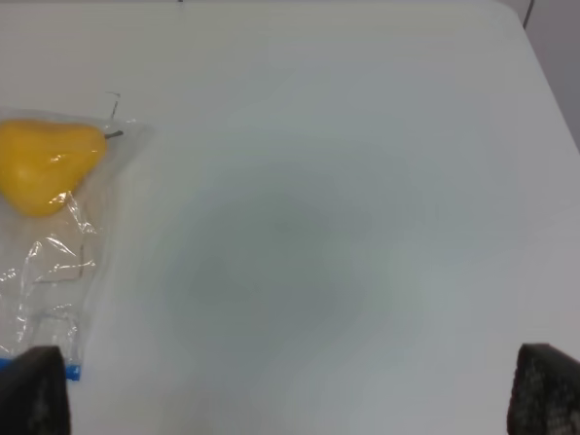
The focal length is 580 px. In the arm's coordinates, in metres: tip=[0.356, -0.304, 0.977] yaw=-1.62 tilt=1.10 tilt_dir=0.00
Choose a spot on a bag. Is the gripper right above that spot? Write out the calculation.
Bag: at (36, 282)
Where the gripper would land: below the image
Gap right in the image ≈ -0.207 m
Gap up in the image ≈ 0.217 m
Image right, in the arm's axes = (cos(yaw), sin(yaw)) = (cos(-1.62), sin(-1.62)) = (-0.049, -0.999)
Image up, in the arm's axes = (-sin(yaw), cos(yaw)) = (0.999, -0.049)
Move = gap right × image right + gap up × image up = -0.207 × (-0.049, -0.999) + 0.217 × (0.999, -0.049) = (0.227, 0.196) m
Target = tip + move = (0.356, -0.304) + (0.227, 0.196) = (0.583, -0.108) m
Distance to move = √(0.227² + 0.196²) = 0.300 m
Lined up (within 0.02 m)? 0.300 ≥ 0.02, so no
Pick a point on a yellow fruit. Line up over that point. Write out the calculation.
Yellow fruit: at (40, 161)
Where the gripper would land: below the image
Gap right in the image ≈ -0.200 m
Gap up in the image ≈ 0.295 m
Image right, in the arm's axes = (cos(yaw), sin(yaw)) = (cos(-1.62), sin(-1.62)) = (-0.049, -0.999)
Image up, in the arm's axes = (-sin(yaw), cos(yaw)) = (0.999, -0.049)
Move = gap right × image right + gap up × image up = -0.200 × (-0.049, -0.999) + 0.295 × (0.999, -0.049) = (0.305, 0.185) m
Target = tip + move = (0.356, -0.304) + (0.305, 0.185) = (0.661, -0.119) m
Distance to move = √(0.305² + 0.185²) = 0.357 m
Lined up to begin with (within 0.02 m)? 0.357 ≥ 0.02, so no
